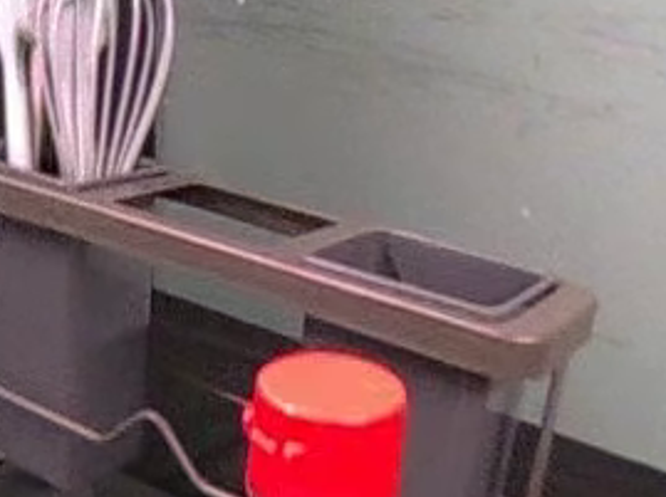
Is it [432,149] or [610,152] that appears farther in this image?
[432,149]

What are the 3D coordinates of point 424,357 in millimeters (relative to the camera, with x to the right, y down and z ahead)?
(25, 30, 267)

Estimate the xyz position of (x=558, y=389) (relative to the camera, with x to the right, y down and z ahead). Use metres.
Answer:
(0.063, 0.040, 0.273)

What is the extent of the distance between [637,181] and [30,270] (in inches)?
22.93

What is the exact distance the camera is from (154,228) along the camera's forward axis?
0.30 metres

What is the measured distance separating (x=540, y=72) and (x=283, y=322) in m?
0.37

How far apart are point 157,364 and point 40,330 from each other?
251 mm

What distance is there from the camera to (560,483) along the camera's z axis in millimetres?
506

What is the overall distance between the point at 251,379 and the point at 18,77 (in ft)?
0.89

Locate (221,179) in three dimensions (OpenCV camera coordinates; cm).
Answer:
(-11.6, -7.1, 102.1)

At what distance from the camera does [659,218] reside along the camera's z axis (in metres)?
0.80

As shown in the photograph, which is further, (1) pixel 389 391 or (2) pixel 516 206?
(2) pixel 516 206

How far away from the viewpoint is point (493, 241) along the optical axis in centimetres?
87.9

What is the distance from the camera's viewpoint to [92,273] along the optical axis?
343 millimetres

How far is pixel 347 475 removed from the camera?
0.568ft

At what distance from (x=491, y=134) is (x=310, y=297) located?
0.61m

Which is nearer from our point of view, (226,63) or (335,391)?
(335,391)

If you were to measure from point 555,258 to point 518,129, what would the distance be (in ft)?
0.38

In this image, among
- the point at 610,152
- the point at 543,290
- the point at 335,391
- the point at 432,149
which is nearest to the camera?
the point at 335,391

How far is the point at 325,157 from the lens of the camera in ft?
3.12

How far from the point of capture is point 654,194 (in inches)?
31.39

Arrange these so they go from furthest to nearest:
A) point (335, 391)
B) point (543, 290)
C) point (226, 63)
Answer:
1. point (226, 63)
2. point (543, 290)
3. point (335, 391)

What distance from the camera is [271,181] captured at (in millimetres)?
991
